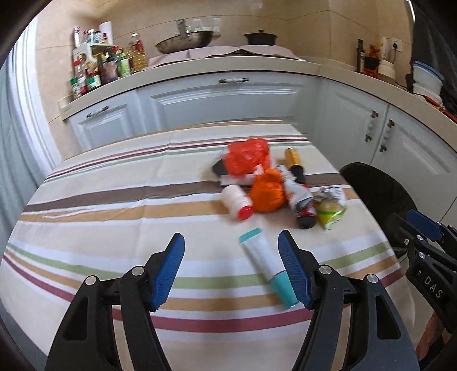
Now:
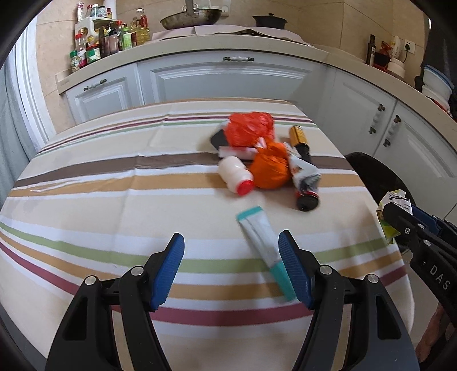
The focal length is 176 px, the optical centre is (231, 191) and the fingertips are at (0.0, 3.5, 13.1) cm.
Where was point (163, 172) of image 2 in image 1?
[171, 201]
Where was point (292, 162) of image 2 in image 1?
[287, 188]
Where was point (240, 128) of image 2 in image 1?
[238, 158]
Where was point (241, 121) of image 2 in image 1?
[238, 151]
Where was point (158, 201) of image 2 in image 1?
[168, 228]
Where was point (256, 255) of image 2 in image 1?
[256, 271]
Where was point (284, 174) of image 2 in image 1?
[281, 198]
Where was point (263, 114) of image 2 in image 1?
[259, 141]
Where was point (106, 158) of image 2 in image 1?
[117, 188]
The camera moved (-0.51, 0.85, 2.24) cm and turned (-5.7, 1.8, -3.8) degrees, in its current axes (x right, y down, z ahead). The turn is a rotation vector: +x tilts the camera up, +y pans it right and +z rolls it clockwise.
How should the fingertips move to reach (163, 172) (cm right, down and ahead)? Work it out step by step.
In image 1: (171, 201)
Lens distortion: small
Without the rotation = (171, 201) rotated by (5.7, -1.8, 3.8) degrees = (165, 179)
Disparity in y = 179 − 172 = 7 px, too small to triangulate
Depth by eye ≈ 19.6 cm
Right of the camera ≈ -8.0 cm
Down from the camera ≈ -2.3 cm
From the fingertips = (right, down, depth) − fingertips = (-8.0, -2.3, 19.6) − (0.0, 3.5, 13.1) = (-8.0, -5.8, 6.5) cm
Would the fingertips close on that exact spot? no
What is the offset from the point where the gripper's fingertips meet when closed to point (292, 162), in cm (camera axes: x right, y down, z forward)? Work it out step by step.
In image 1: (287, 188)
Lens distortion: too large to triangulate
Depth by eye ≈ 16.6 cm
Right of the camera ≈ 6.1 cm
Down from the camera ≈ -2.9 cm
From the fingertips = (right, down, depth) − fingertips = (6.1, -2.9, 16.6) − (0.0, 3.5, 13.1) = (6.1, -6.4, 3.5) cm
Would the fingertips close on that exact spot? no
